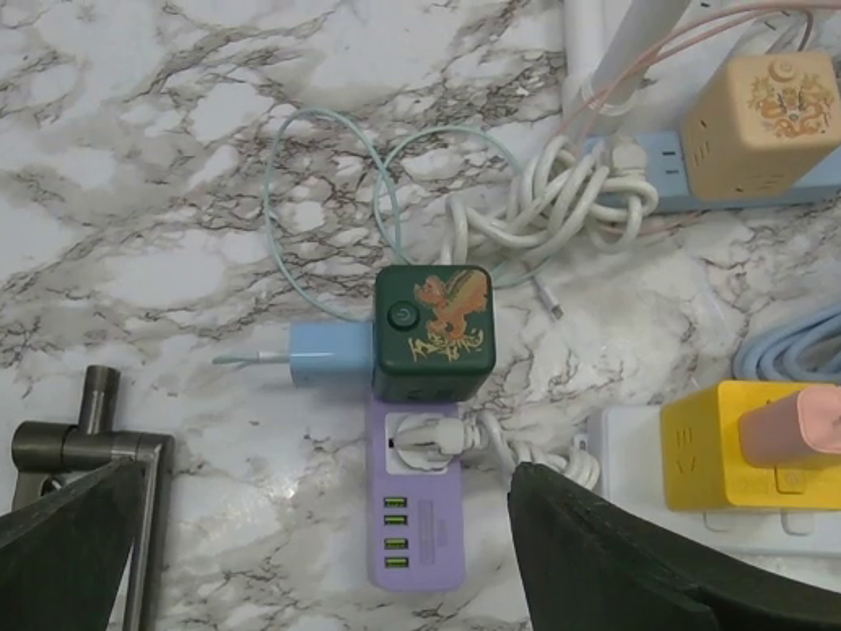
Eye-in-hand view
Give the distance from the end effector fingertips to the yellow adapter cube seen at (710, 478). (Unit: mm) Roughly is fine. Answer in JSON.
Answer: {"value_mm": 231}
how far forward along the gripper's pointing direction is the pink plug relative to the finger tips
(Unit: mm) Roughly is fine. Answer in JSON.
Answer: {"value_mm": 72}
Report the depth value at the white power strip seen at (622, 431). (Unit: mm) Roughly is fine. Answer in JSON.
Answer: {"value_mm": 350}
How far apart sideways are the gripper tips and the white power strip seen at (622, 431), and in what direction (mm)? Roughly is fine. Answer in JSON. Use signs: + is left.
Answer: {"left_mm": -154}
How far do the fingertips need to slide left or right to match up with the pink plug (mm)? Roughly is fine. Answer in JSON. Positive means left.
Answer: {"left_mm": -192}
